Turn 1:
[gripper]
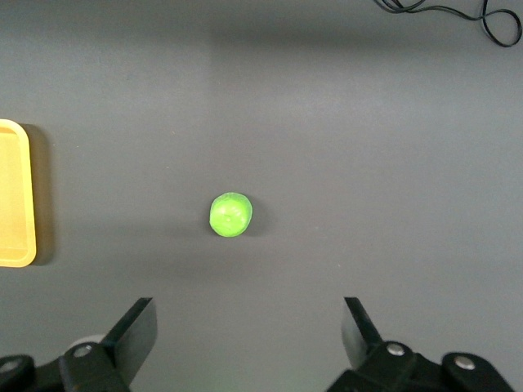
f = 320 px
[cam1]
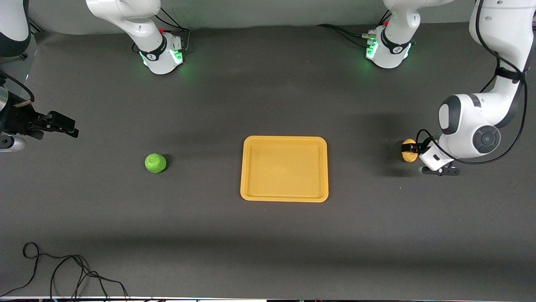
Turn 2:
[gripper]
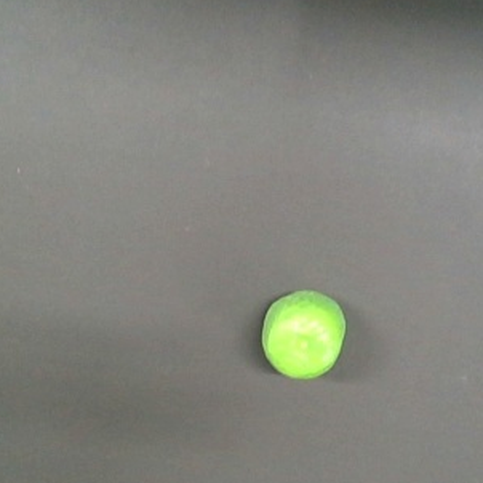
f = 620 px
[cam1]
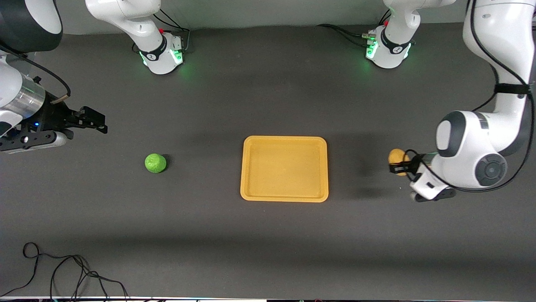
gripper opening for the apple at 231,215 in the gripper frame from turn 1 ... 7.1 cm.
